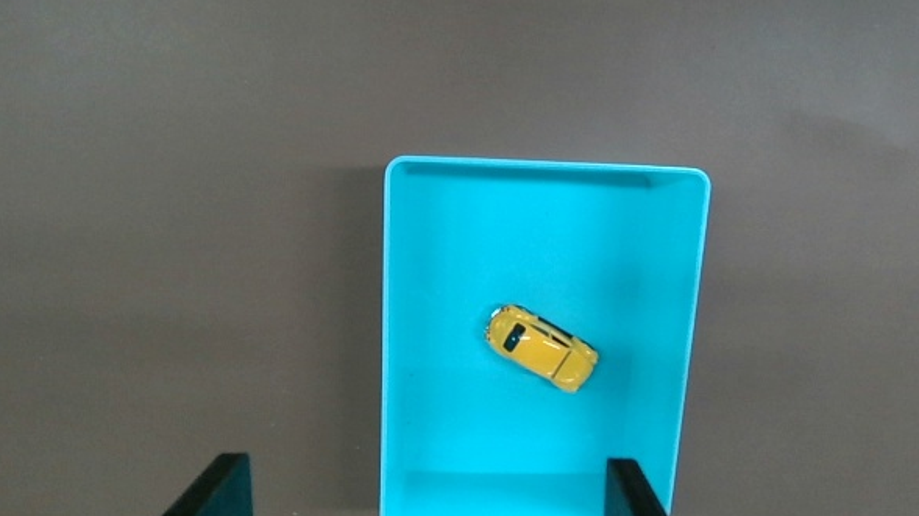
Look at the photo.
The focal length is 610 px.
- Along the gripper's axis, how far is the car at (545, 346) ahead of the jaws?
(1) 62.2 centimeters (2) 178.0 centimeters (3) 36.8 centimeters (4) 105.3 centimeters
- (3)
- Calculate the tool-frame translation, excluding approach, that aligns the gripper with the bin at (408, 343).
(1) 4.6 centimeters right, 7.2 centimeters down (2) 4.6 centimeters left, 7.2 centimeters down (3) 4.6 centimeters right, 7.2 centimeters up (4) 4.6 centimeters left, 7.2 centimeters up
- (2)
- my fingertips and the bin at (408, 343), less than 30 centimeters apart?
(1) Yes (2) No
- (2)
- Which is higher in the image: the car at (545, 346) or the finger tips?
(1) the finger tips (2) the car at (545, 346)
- (2)
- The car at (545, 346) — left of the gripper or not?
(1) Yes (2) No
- (2)
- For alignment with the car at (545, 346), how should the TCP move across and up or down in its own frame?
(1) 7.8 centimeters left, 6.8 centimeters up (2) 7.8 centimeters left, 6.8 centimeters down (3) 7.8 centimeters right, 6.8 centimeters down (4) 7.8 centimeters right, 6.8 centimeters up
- (3)
